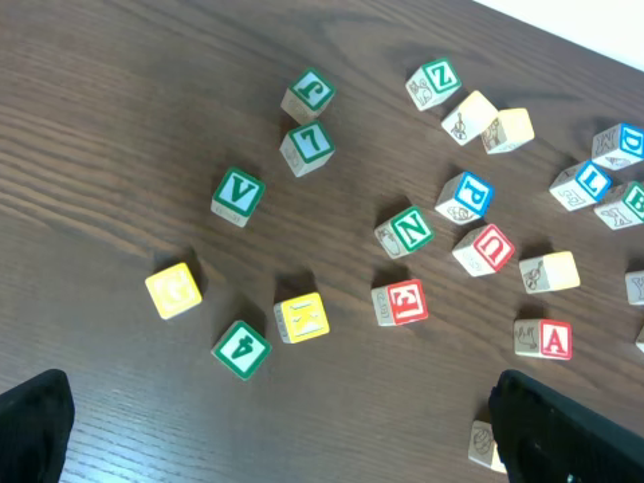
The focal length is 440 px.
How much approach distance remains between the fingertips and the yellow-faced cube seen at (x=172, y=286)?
about 19 cm

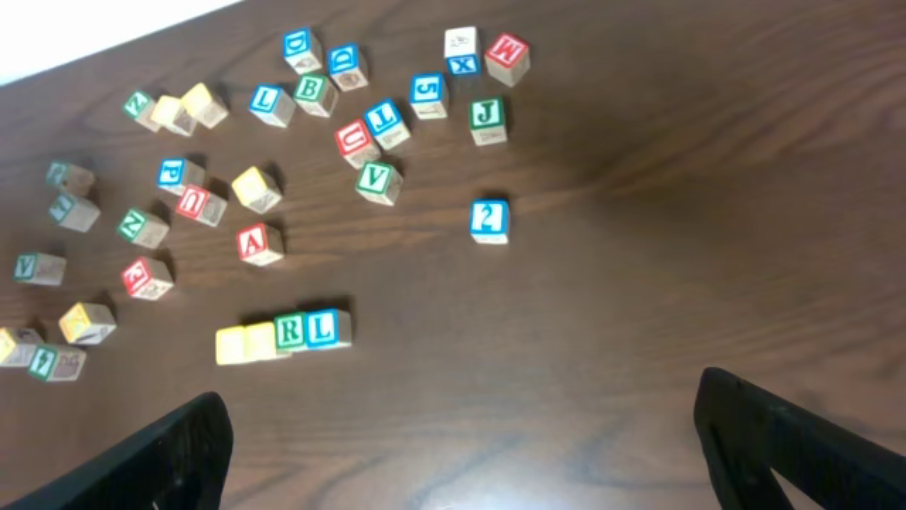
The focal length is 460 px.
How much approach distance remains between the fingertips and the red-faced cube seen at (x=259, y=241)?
about 32 cm

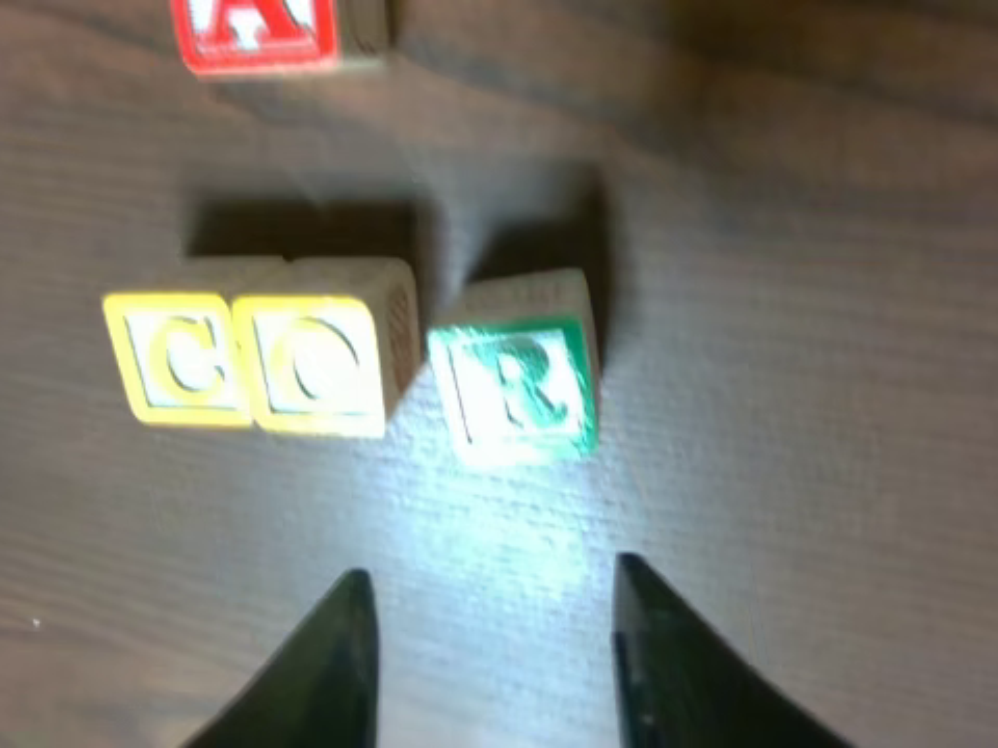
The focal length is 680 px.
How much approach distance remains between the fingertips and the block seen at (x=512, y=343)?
about 4 cm

